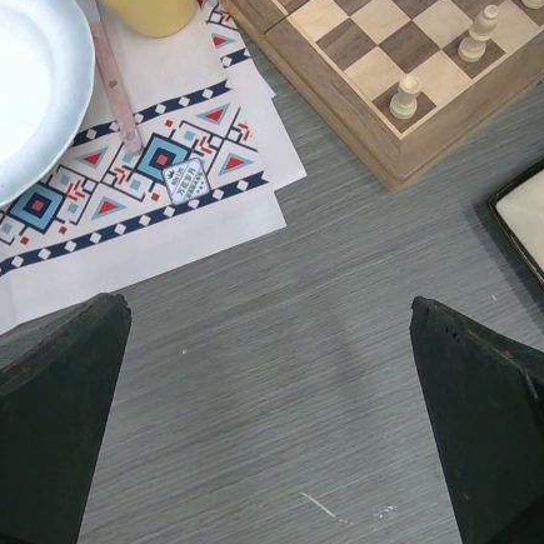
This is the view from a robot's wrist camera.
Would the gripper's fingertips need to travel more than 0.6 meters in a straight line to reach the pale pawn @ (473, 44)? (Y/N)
N
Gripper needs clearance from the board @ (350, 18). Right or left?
left
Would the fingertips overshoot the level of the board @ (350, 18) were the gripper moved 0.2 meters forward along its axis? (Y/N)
N
